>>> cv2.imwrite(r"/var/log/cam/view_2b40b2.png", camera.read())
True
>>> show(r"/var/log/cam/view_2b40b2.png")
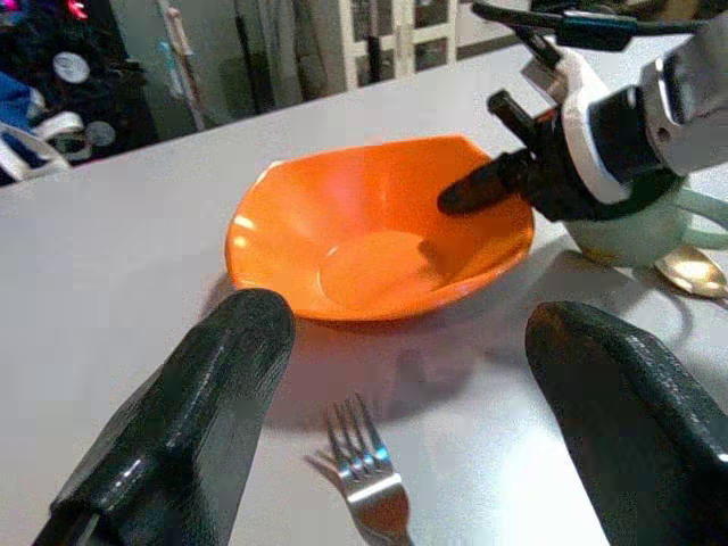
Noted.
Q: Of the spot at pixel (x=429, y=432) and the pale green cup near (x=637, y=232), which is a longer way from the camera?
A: the pale green cup near (x=637, y=232)
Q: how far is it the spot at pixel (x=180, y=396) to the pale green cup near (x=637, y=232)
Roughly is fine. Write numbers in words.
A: twenty-nine centimetres
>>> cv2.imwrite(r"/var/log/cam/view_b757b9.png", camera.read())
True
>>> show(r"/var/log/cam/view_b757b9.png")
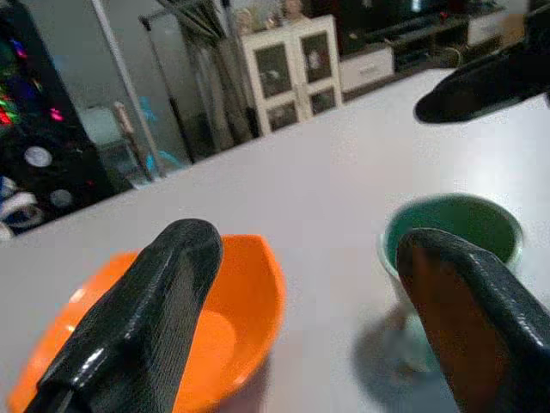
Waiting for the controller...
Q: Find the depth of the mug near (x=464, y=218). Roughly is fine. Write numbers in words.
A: twenty-four centimetres
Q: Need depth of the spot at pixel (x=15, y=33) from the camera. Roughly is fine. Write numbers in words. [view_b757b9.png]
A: ninety-one centimetres
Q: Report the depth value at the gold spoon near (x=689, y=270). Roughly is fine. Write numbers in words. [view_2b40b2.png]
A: thirty-one centimetres
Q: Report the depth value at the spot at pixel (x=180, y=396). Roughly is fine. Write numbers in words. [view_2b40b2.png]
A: six centimetres
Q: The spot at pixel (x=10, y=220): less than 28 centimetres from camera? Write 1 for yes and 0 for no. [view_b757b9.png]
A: 0
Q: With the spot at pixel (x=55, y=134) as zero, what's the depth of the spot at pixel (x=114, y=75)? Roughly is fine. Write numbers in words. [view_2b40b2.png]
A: nineteen centimetres
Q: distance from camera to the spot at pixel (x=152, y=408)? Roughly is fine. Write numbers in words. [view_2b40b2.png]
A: six centimetres
